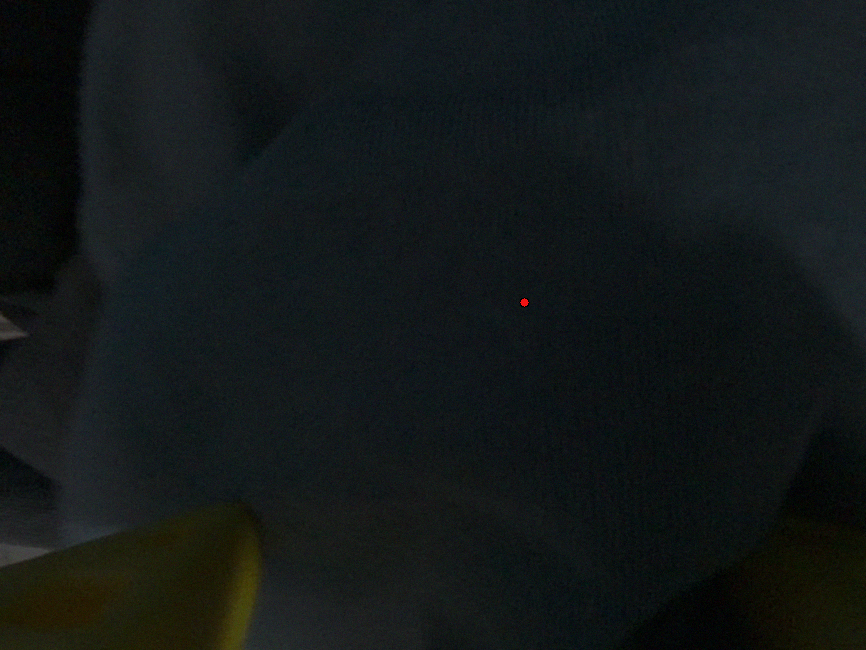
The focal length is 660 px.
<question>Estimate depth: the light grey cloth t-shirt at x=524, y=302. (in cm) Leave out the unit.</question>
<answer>7.1</answer>
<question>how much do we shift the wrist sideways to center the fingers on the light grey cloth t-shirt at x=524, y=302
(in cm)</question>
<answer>right by 0.4</answer>
